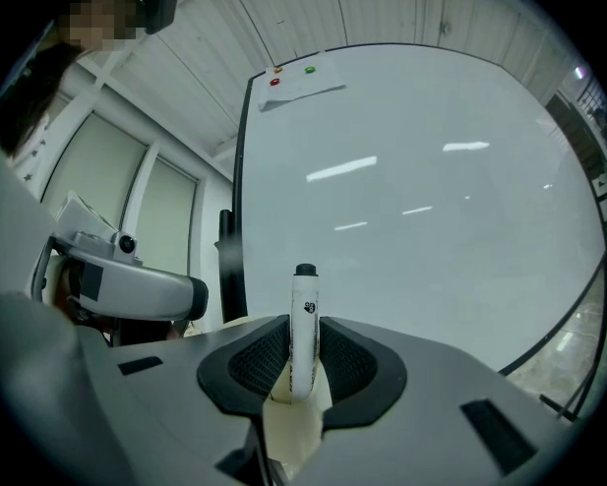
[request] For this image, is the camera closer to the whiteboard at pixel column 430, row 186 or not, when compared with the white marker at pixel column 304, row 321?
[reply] No.
